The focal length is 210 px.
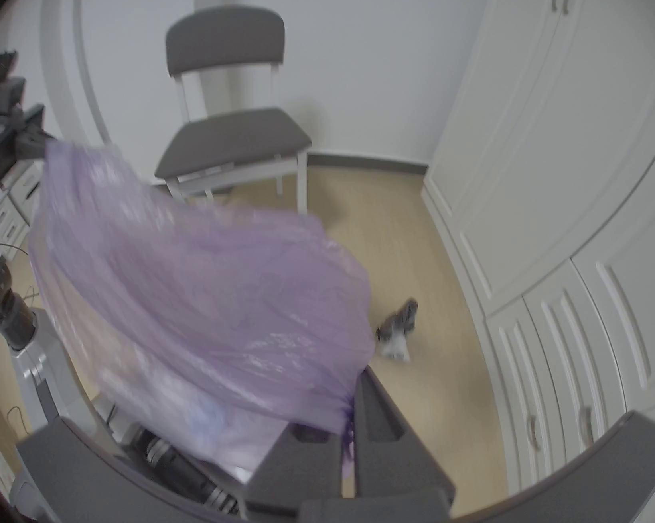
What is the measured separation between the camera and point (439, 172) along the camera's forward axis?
875 millimetres

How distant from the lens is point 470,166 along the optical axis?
648 mm

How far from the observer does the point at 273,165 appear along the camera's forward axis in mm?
498

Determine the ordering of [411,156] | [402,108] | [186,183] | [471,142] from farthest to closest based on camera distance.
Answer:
[411,156]
[402,108]
[471,142]
[186,183]

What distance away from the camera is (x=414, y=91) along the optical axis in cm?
80.5

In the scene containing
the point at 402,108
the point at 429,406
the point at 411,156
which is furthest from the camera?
the point at 411,156

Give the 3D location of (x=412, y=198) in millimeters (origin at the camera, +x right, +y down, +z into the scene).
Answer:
(481, -359, 1088)

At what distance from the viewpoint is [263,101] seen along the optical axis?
0.866m

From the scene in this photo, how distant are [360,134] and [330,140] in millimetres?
174

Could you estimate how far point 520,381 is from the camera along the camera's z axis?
1.316 feet

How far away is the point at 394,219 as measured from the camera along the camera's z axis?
0.970 metres

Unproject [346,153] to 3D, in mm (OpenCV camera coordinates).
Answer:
(102, -634, 1128)

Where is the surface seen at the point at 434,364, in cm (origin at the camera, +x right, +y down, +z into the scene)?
(34.5, 34.0, 58.3)

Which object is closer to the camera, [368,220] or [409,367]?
[409,367]

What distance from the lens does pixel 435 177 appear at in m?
0.915

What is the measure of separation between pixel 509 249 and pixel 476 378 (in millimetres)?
447

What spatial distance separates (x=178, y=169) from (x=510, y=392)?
1.080m

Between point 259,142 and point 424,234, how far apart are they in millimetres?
801

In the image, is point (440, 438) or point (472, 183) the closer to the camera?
point (440, 438)

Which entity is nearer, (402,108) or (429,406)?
(429,406)

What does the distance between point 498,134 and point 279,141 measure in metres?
0.696

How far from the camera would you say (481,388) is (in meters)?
0.525

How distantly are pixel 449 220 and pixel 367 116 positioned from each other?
0.690m
